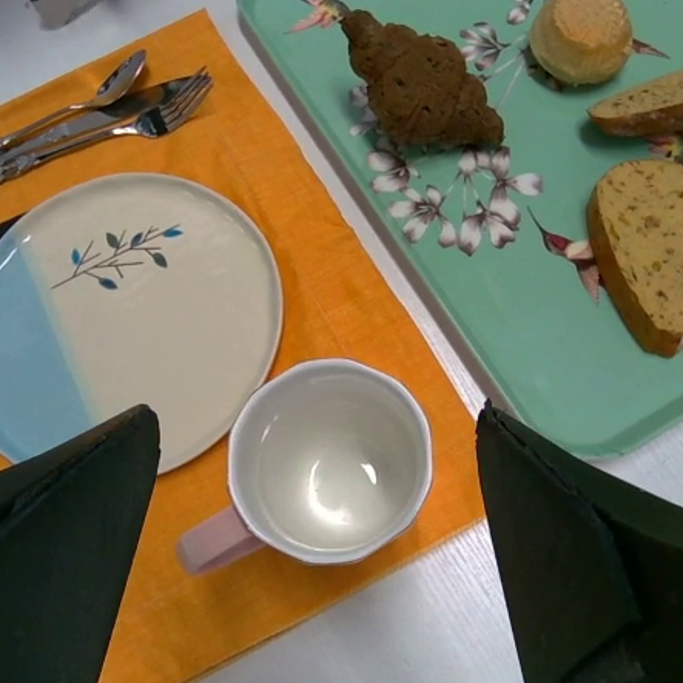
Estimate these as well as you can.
> Say whether the arm needs to shift left or right to align with the plate at <128, 292>.
Horizontally, the plate at <128, 292> is offset from the gripper to the left.
> Straight-line distance, gripper fingertips to the bread at <679, 269>? No need to be exact.
The Euclidean distance from the gripper fingertips to the bread at <679, 269> is 29 centimetres.
> Teleop check — nudging the hand 30 centimetres forward, would it still be short of the plate at <128, 292>?
no
> How far is the pink cup at <330, 441> from me, looking through this camera? No need to be exact.
The pink cup at <330, 441> sits 33 centimetres from the camera.
